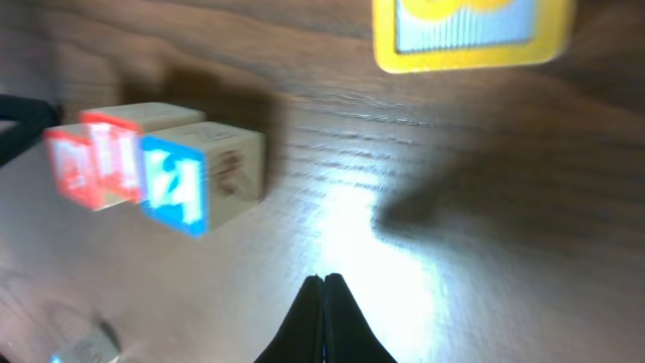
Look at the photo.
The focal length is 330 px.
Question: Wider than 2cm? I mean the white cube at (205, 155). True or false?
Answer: true

